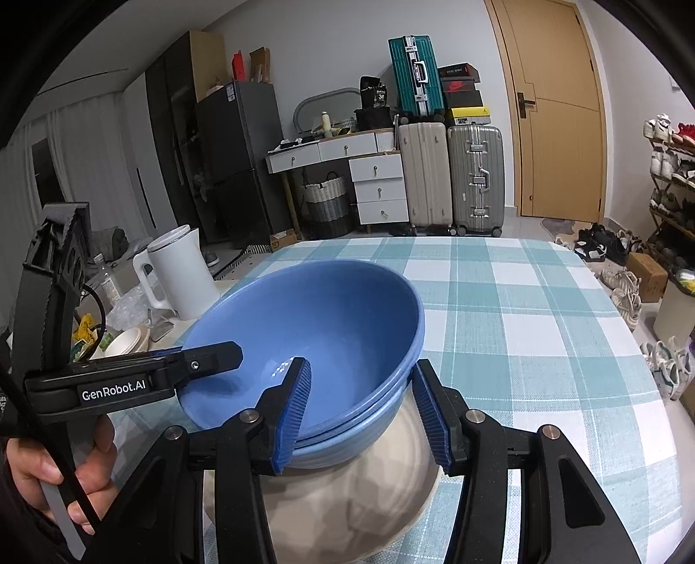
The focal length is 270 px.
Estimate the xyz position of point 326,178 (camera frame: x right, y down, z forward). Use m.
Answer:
(-0.302, -1.083, 2.176)

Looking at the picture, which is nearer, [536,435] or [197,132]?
[536,435]

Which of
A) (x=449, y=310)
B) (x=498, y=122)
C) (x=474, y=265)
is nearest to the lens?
(x=449, y=310)

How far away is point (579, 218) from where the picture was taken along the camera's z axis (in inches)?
79.59

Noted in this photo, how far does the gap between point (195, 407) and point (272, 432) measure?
11.7 centimetres

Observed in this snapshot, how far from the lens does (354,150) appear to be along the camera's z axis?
1.802 m

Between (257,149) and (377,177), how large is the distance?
116.6 centimetres

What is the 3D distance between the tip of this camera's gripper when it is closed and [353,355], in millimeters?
105

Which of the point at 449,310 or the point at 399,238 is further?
the point at 399,238

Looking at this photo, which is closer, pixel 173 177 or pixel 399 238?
pixel 399 238

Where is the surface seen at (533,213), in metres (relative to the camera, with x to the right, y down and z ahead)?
(1.777, -0.887, 2.210)

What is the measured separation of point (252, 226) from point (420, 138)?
1.730m

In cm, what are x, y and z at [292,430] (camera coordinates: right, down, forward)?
(-2.4, 4.6, 8.4)

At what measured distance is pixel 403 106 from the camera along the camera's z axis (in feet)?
5.072

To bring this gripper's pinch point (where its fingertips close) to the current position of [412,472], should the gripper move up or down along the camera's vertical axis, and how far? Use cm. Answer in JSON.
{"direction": "down", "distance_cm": 10.5}

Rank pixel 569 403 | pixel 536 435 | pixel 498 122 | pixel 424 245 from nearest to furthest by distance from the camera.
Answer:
pixel 536 435
pixel 569 403
pixel 424 245
pixel 498 122

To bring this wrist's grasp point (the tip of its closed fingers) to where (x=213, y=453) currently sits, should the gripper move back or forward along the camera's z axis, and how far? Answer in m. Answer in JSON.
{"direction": "back", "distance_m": 0.067}

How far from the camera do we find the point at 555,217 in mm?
2136

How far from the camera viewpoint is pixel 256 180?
6.870ft

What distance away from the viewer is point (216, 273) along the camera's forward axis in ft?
6.680

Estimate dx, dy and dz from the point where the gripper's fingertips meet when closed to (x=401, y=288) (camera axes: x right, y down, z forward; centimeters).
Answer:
(2.9, -4.5, 6.3)

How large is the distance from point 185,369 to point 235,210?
2.644 metres

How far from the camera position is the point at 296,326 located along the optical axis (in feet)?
0.861

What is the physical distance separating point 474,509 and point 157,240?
86.2 centimetres

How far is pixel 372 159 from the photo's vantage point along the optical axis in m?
1.822

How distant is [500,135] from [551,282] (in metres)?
1.697

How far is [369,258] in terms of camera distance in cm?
57.3
